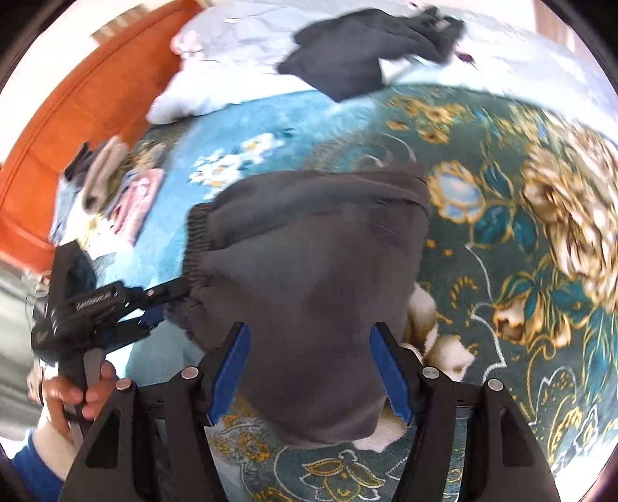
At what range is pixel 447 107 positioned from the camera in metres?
0.25

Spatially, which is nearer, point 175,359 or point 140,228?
point 175,359

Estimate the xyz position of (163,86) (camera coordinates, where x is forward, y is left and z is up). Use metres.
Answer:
(0.767, 0.725, 0.898)

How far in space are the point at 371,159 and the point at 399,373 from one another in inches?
10.10

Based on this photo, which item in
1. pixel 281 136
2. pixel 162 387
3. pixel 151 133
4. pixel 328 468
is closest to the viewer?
pixel 162 387

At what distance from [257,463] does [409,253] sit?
0.832ft

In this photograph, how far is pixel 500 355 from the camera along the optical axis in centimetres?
14.0

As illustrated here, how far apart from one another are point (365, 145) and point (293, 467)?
37.9 centimetres

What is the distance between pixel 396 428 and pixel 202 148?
592 mm

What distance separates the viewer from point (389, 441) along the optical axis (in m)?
0.15

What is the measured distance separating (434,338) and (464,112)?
0.32 meters

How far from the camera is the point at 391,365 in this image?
84 mm

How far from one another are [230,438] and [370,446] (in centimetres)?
15.0

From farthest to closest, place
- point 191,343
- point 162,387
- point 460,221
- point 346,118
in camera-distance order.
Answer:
1. point 346,118
2. point 191,343
3. point 460,221
4. point 162,387

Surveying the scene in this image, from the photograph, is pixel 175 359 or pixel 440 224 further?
pixel 175 359

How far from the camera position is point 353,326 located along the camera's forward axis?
16.0 centimetres

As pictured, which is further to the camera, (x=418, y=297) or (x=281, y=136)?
(x=281, y=136)

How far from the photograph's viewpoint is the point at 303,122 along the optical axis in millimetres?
342

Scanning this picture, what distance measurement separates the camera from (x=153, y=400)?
2.41 inches

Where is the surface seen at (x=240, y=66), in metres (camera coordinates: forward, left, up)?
(0.420, 0.168, 0.494)

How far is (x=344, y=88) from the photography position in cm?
31.7

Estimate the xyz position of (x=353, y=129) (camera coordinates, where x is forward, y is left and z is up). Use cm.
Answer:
(29.4, -6.5, 19.3)

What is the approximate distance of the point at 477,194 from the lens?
7.76 inches
